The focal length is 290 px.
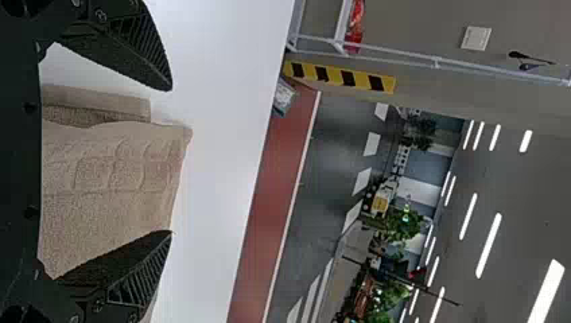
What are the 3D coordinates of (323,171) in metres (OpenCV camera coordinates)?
(0.523, 0.155, 4.010)

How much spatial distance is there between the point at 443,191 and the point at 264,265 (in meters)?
12.584

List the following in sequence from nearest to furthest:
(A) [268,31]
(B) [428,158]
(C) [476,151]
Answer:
1. (A) [268,31]
2. (C) [476,151]
3. (B) [428,158]

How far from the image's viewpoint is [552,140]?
4092 millimetres

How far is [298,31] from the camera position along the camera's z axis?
204.0 cm

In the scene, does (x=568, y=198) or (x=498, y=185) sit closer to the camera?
(x=568, y=198)

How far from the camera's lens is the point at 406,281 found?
5.995m

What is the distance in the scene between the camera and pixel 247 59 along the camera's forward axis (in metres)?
0.405

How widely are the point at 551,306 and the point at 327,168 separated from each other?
279.8 cm

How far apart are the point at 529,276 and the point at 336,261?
370.5 centimetres

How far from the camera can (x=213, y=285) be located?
1.614 ft

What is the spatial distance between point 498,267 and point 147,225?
229.22 inches

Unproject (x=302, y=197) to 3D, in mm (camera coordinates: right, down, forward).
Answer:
(196, 435, 3442)

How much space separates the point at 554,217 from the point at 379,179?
24.307 feet

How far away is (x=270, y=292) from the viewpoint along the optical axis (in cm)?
329.1

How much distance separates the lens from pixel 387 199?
27.261 feet

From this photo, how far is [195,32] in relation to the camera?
0.315m

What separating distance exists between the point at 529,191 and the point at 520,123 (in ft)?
10.608

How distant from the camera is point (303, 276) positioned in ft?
14.974

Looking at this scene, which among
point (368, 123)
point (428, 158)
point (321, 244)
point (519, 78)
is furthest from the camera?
point (428, 158)

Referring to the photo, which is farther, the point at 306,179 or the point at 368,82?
the point at 306,179

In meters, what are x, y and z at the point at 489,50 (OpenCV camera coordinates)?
(1.128, -0.609, 1.598)

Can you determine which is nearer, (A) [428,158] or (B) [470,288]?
(B) [470,288]
